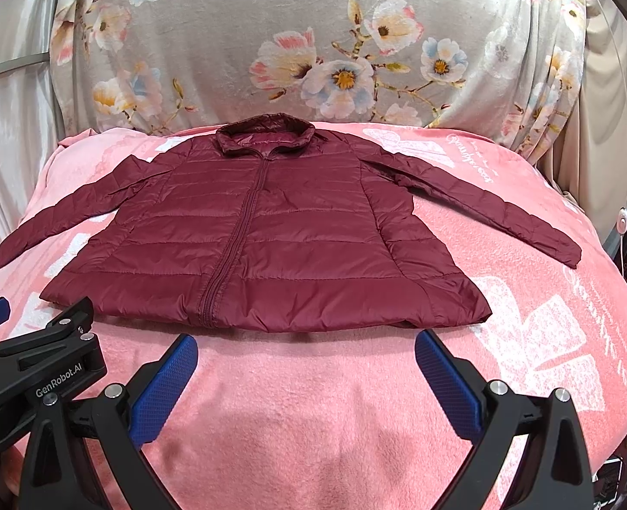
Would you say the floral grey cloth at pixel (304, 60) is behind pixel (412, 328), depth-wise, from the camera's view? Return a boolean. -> True
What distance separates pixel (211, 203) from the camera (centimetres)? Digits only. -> 36.8
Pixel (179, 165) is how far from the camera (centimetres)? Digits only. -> 50.6
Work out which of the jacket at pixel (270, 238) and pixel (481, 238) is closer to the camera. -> jacket at pixel (270, 238)
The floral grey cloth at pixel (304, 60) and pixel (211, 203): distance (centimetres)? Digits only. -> 49.4
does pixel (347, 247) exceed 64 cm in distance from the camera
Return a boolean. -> False
